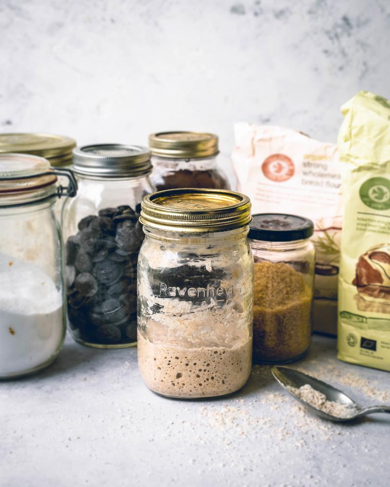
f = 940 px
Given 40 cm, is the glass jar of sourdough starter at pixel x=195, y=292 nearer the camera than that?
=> no
